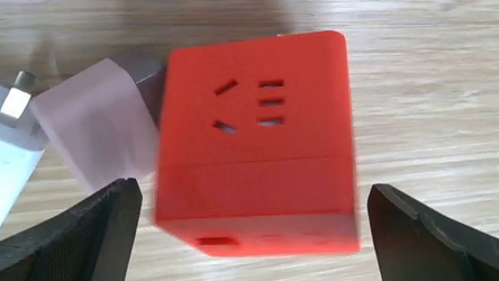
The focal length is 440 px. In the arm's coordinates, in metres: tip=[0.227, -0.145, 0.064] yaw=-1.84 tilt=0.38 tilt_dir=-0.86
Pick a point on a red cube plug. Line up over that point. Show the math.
Red cube plug: pixel (255, 173)
Where the gripper would land: (253, 193)
Error right in the image: about -0.002 m
Error up in the image: about 0.019 m
Image right, in the arm's axes = (cos(yaw), sin(yaw)) = (cos(-1.84), sin(-1.84)) = (-0.266, -0.964)
Image up, in the arm's axes = (-sin(yaw), cos(yaw)) = (0.964, -0.266)
Move = error right * image right + error up * image up = -0.002 * (-0.266, -0.964) + 0.019 * (0.964, -0.266) = (0.019, -0.003) m
Target = tip + move = (0.227, -0.145) + (0.019, -0.003) = (0.246, -0.148) m
Distance to move = sqrt(0.019^2 + (-0.003)^2) = 0.019 m
Lined up already (within 0.02 m)? 0.019 < 0.02, so yes
